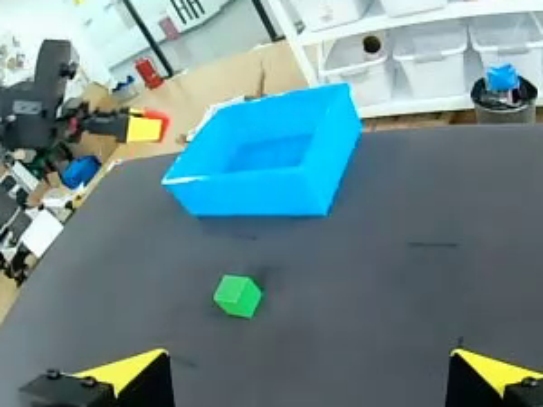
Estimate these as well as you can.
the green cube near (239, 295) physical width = 5 centimeters.
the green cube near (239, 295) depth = 35 centimeters.
